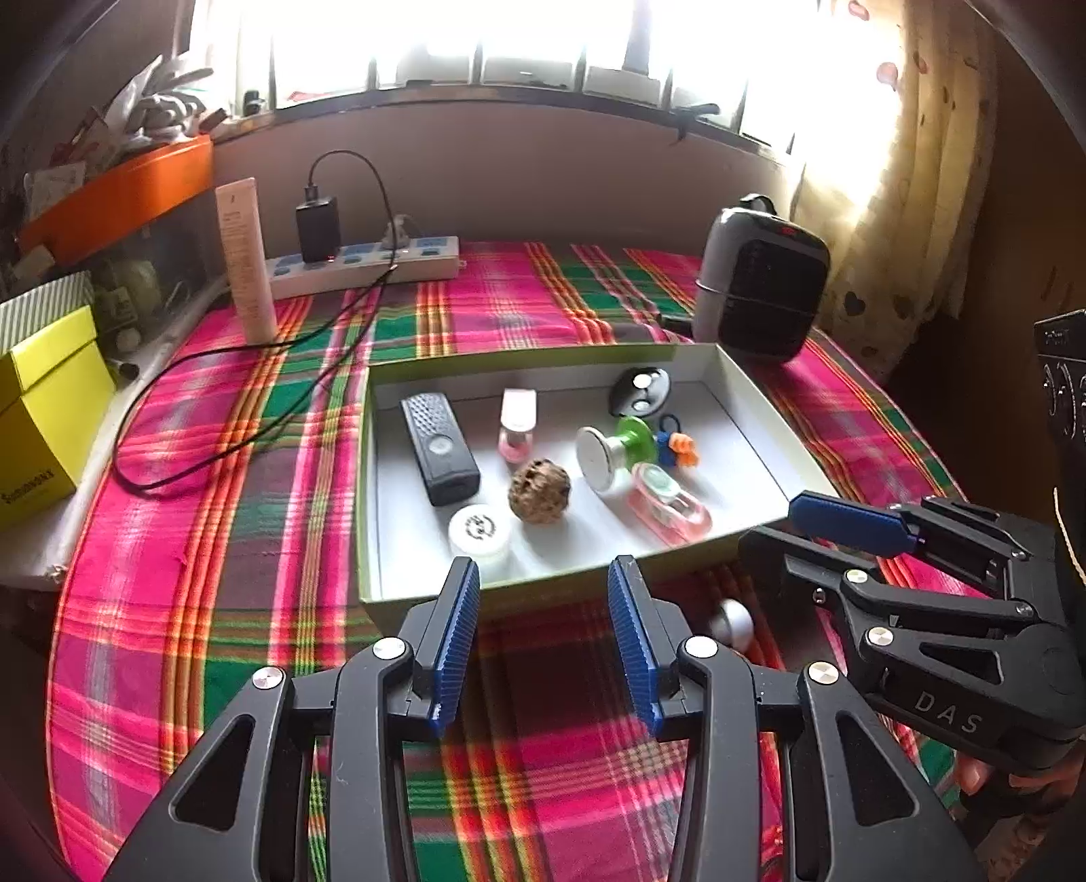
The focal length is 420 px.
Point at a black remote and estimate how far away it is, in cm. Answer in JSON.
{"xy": [446, 463], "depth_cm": 19.5}
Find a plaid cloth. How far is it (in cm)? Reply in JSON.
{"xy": [205, 580], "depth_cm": 15.5}
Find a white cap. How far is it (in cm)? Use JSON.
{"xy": [480, 534], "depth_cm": 17.5}
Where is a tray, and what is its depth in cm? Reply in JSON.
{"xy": [748, 475], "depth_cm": 24.1}
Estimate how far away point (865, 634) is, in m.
0.07
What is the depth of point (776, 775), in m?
0.12
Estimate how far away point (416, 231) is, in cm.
43.7
